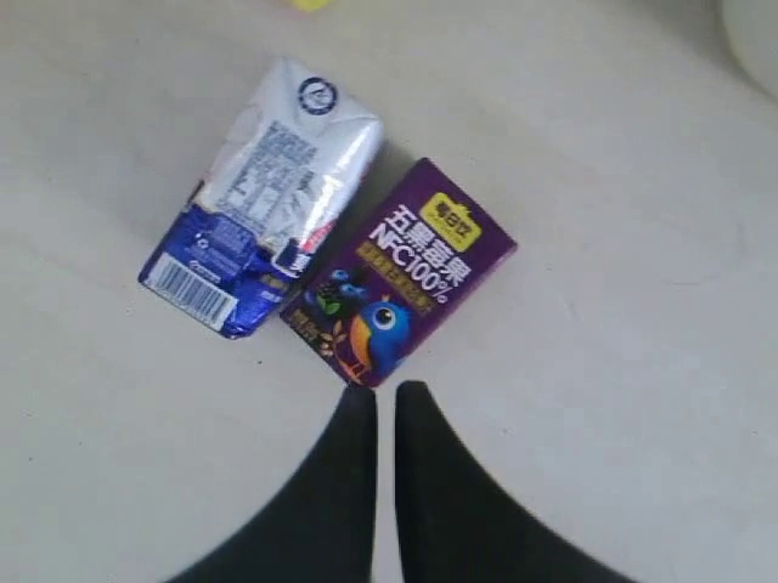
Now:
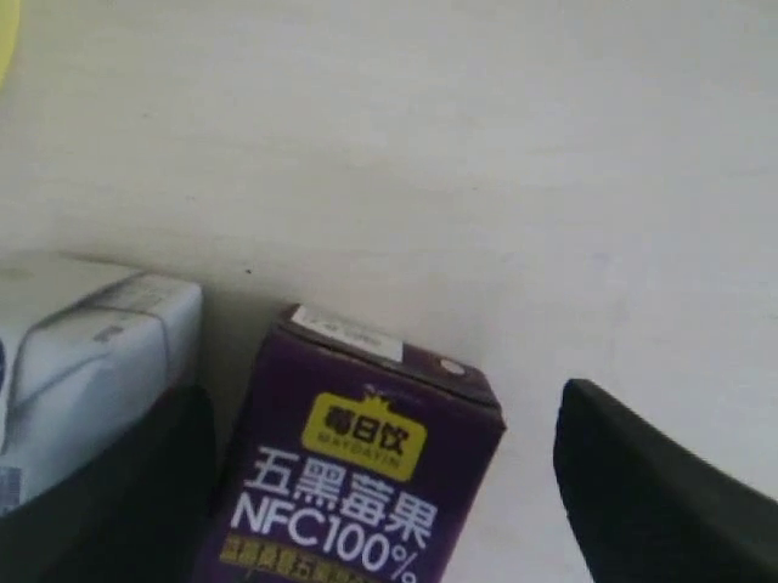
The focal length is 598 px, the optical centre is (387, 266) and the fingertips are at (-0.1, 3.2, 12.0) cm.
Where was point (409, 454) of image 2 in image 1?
[468, 240]
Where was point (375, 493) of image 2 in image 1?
[443, 252]
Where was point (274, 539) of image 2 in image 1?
[385, 254]
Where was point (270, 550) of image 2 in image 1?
[381, 258]
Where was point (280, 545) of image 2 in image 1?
[386, 258]
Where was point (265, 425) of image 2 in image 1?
[406, 196]
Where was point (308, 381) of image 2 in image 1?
[434, 186]
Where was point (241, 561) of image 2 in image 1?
[365, 257]
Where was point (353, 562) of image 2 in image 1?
[417, 282]
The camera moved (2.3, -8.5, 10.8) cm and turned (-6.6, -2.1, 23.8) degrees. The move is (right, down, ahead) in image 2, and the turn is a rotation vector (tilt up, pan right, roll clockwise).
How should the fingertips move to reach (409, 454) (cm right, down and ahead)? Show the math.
Match in image 1: (468, 240)
Lens distortion: small
Corrected for the turn = (468, 240) rotated by (6.6, 2.1, -23.8) degrees = (459, 136)
Parallax in y = 136 - 454 = -318 px
Pixels from centre = 136 - 266 = -130 px
Depth = (focal length · move down - pixels from centre · move ahead) / parallax = (598 · (-8.5) - (-130) · 10.8) / (-318) = (-5083 - (-1404)) / (-318) = -3679 / (-318) = 11.6 cm
Right of the camera = (x - centre x) · depth / focal length = (409 - 387) · 11.6 / 598 = 0.4 cm
Down from the camera = (y - centre y) · depth / focal length = (454 - 266) · 11.6 / 598 = 3.6 cm
Offset = (right, down, depth) - fingertips = (0.4, 3.6, 11.6) - (-0.1, 3.2, 12.0) = (0.5, 0.4, -0.4) cm
If I closed now, would that point be between the fingertips? yes
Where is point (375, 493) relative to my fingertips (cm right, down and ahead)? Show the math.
Match in image 1: (443, 252)
Lens distortion: small
Corrected for the turn = (443, 252) rotated by (6.6, 2.1, -23.8) degrees = (441, 158)
Parallax in y = 158 - 493 = -335 px
Pixels from centre = 158 - 266 = -108 px
Depth = (focal length · move down - pixels from centre · move ahead) / parallax = (598 · (-8.5) - (-108) · 10.8) / (-335) = (-5083 - (-1166.4)) / (-335) = -3916.6 / (-335) = 11.7 cm
Right of the camera = (x - centre x) · depth / focal length = (375 - 387) · 11.7 / 598 = -0.2 cm
Down from the camera = (y - centre y) · depth / focal length = (493 - 266) · 11.7 / 598 = 4.4 cm
Offset = (right, down, depth) - fingertips = (-0.2, 4.4, 11.7) - (-0.1, 3.2, 12.0) = (-0.1, 1.2, -0.3) cm
If I closed now, would that point be between the fingertips? maybe
